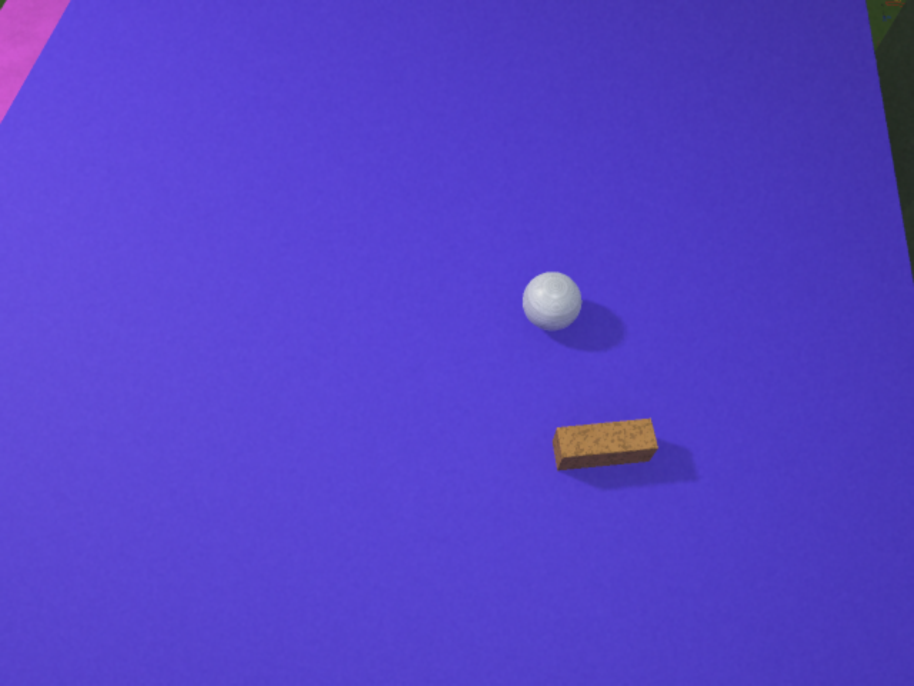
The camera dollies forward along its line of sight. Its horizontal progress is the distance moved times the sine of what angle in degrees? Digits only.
28
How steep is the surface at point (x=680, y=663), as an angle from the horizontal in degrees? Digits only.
0
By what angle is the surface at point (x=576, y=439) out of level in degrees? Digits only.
0
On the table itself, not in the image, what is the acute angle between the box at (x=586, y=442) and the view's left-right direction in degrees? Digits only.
6
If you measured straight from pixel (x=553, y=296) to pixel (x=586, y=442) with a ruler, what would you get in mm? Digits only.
164
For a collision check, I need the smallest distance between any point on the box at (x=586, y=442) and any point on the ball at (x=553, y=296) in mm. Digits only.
121
